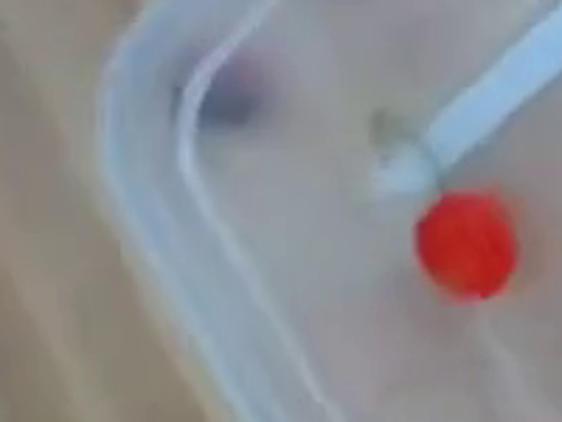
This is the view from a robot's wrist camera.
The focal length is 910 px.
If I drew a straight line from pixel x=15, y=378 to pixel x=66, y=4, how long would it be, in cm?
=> roughly 12.4cm
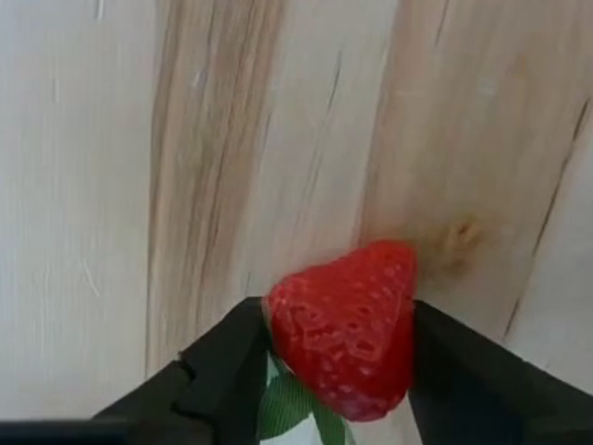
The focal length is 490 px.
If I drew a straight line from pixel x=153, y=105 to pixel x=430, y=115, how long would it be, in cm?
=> roughly 5.6cm
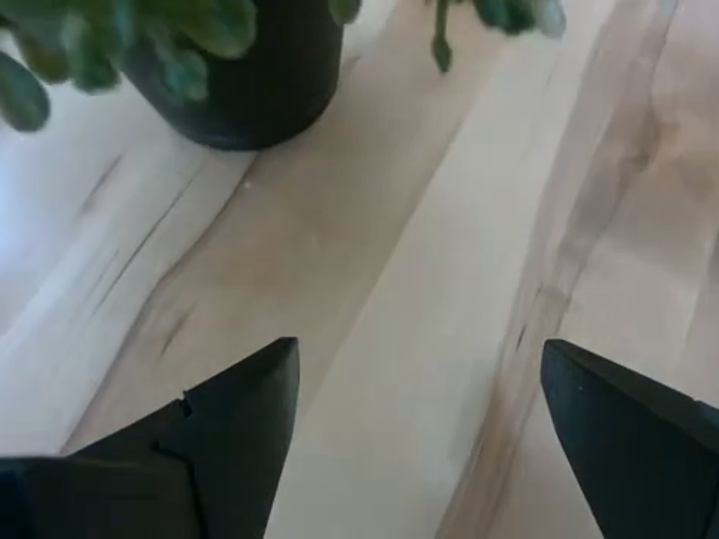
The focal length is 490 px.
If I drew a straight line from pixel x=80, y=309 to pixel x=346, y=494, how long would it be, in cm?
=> roughly 9.4cm
